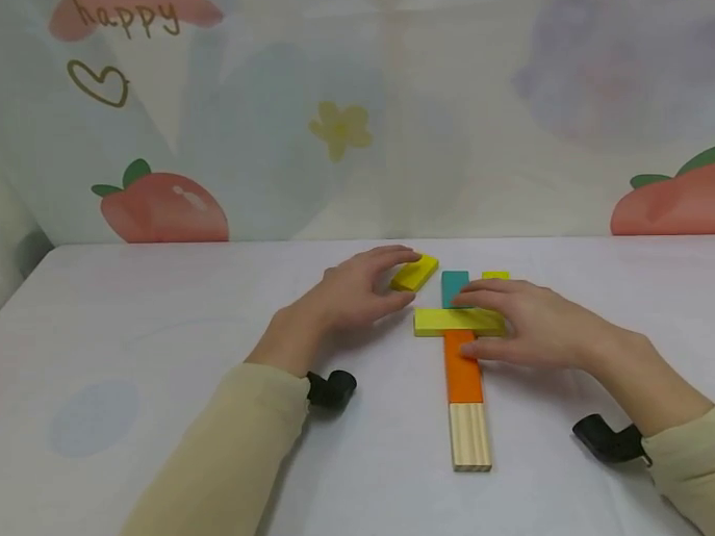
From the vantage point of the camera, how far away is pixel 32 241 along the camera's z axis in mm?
695

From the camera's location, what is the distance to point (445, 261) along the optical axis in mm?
585

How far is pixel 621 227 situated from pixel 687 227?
0.076 meters

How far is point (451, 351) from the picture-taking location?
0.480 metres

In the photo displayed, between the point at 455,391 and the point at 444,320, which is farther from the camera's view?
the point at 444,320

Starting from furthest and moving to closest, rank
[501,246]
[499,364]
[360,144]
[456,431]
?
[501,246] → [360,144] → [499,364] → [456,431]

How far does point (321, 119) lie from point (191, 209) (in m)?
0.222

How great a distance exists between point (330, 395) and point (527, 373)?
0.186 meters

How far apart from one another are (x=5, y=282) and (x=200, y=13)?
1.398ft

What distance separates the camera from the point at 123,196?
24.45 inches

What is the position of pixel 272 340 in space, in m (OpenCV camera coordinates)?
(-0.072, 0.069, 0.432)

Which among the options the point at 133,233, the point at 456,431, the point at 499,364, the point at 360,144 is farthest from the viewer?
the point at 133,233

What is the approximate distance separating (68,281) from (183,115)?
276 mm

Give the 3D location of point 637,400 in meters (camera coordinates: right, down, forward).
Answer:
(0.195, 0.103, 0.339)

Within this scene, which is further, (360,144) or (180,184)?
(180,184)

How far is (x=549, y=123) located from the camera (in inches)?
19.49

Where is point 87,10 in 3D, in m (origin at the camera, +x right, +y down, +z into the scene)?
(-0.239, -0.253, 0.460)

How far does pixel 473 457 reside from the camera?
39.0 cm

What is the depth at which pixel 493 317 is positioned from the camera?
19.67 inches

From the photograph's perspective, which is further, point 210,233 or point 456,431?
point 210,233

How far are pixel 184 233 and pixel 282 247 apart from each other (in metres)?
0.129

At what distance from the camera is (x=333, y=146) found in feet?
1.740

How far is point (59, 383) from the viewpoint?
501 millimetres
